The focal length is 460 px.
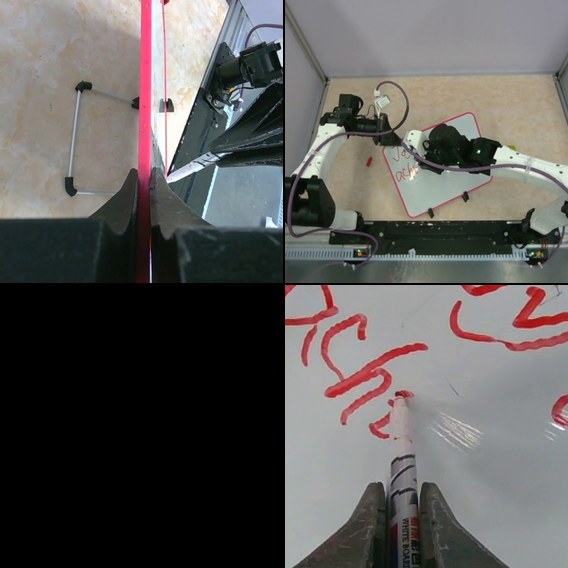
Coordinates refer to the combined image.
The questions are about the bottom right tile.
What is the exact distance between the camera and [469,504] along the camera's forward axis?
0.662 feet

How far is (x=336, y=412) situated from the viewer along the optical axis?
0.679ft

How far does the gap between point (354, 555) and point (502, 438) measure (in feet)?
0.344

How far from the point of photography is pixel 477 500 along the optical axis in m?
0.199

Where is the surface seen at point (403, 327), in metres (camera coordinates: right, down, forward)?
(-0.009, -0.038, 0.175)

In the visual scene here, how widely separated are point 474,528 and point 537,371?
80mm

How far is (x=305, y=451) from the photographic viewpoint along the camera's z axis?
0.226 metres

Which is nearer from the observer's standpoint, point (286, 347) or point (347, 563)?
point (347, 563)

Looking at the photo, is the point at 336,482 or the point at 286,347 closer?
the point at 286,347

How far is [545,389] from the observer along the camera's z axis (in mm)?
164

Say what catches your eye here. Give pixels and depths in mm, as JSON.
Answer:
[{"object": "white marker", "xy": [403, 449], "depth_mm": 152}]

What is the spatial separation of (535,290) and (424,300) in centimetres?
4.0

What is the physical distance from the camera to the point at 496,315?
15.9 centimetres

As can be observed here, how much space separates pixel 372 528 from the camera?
10.1cm

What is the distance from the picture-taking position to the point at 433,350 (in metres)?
0.175

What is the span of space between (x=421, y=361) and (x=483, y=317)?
0.031 meters

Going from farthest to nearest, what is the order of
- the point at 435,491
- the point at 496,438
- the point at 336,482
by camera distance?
the point at 336,482 → the point at 496,438 → the point at 435,491

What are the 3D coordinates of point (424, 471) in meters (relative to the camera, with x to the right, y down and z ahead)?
(-0.001, 0.020, 0.203)
